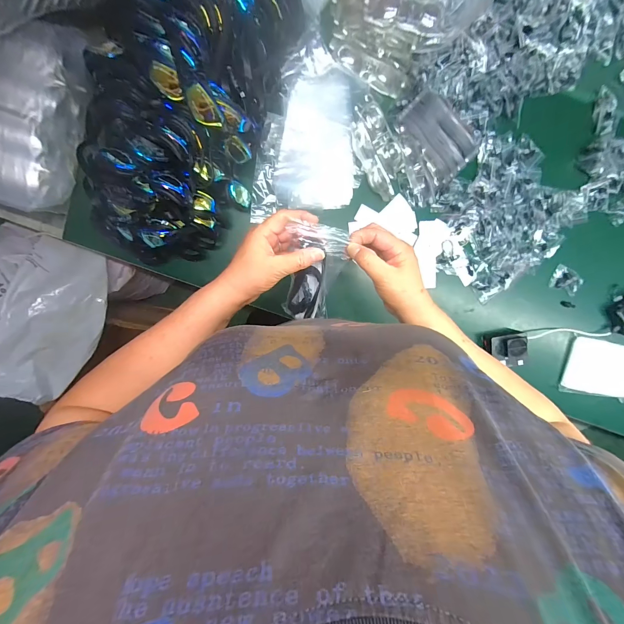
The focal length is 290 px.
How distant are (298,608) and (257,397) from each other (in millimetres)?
101

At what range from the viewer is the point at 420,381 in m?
0.20

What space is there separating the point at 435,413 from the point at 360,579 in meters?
0.10

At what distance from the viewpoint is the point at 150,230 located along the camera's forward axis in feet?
1.72

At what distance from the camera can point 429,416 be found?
0.579 feet

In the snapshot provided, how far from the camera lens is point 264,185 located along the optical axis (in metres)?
0.60

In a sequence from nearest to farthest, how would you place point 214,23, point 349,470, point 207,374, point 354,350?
point 349,470
point 207,374
point 354,350
point 214,23

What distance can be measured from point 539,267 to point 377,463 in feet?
2.22

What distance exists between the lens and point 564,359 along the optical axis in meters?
0.66

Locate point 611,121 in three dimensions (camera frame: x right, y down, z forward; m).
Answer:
(0.590, -0.376, 0.580)

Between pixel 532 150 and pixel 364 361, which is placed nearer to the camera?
pixel 364 361

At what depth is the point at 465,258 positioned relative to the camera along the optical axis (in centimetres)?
61.6

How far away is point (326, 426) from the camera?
0.563ft

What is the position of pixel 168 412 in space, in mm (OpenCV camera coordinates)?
(-88, 61, 179)

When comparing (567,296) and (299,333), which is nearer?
(299,333)

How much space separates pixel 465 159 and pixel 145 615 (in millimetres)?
705

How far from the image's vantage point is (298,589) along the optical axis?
0.11m

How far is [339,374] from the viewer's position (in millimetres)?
209

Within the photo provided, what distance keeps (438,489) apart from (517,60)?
76.6cm

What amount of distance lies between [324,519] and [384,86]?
704mm

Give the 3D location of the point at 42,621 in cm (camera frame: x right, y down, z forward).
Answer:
(-10.0, 11.5, 10.9)

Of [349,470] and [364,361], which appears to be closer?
[349,470]

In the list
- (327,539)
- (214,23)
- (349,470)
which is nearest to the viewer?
(327,539)
